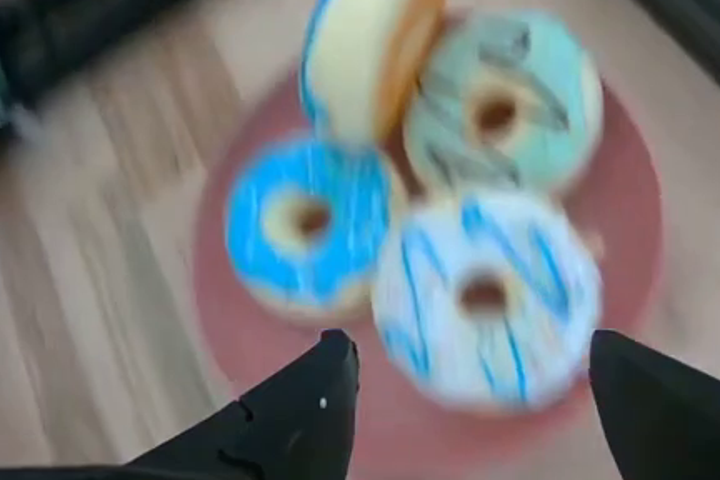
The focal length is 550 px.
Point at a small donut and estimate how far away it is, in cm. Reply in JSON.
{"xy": [379, 10], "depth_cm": 18.7}
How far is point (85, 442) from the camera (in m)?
0.259
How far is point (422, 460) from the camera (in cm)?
20.0
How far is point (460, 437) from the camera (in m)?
0.203
